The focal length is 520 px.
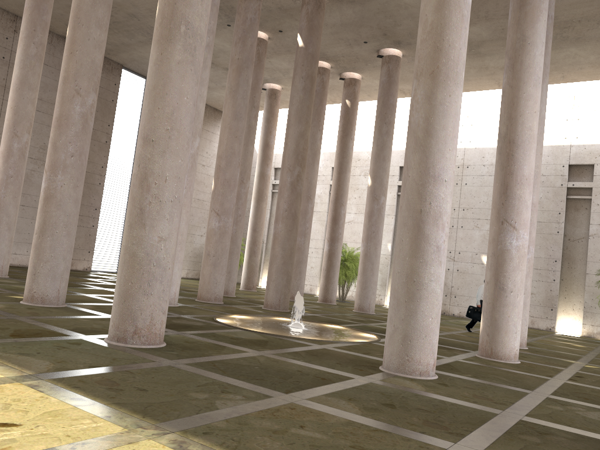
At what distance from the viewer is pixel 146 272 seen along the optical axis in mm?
7450

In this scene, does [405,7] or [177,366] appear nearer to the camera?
[177,366]

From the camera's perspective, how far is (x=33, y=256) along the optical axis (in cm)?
1061

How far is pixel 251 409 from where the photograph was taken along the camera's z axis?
4.94 meters

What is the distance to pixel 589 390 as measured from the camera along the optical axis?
838 centimetres

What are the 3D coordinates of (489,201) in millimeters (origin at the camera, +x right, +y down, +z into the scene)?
(8966, -1123, 24580)

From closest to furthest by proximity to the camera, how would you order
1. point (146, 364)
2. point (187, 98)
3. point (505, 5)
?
point (146, 364) → point (187, 98) → point (505, 5)

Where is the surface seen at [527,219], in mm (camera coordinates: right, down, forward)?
(4758, -117, 10888)

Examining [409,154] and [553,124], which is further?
[553,124]

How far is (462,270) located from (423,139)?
1821cm

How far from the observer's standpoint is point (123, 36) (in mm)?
22681

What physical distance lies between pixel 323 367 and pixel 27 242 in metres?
19.6

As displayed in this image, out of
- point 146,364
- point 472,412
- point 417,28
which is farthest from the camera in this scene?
point 417,28

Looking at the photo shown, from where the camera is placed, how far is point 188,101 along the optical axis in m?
7.82

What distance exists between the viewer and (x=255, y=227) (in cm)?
2584

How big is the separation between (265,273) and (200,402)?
87.7 feet

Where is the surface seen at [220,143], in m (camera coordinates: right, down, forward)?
(-2.56, -2.59, 16.61)

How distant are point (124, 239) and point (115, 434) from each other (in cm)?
417

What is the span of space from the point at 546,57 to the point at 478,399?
1133 cm

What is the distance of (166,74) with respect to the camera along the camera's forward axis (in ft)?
25.2

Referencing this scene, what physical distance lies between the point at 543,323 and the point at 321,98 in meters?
13.8

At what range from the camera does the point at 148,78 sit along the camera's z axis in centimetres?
781

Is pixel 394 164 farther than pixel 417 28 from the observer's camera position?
Yes
